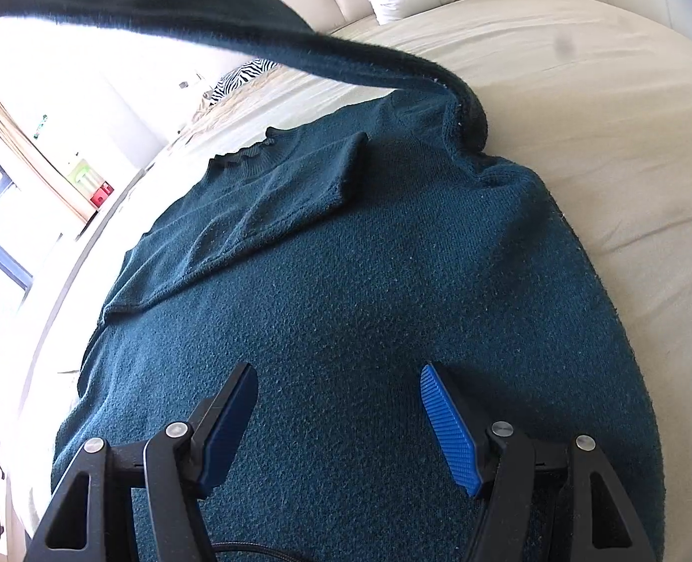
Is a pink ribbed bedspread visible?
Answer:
No
